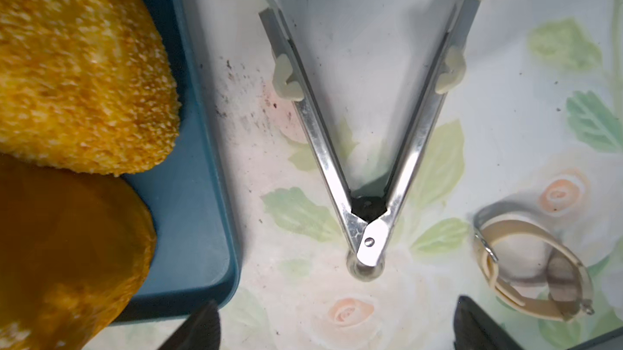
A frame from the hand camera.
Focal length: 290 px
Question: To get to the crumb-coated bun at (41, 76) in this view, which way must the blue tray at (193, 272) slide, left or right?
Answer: Left

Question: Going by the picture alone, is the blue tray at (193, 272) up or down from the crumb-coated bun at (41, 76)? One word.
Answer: Down

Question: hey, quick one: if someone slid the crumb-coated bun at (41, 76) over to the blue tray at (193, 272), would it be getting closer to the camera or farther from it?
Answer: Farther

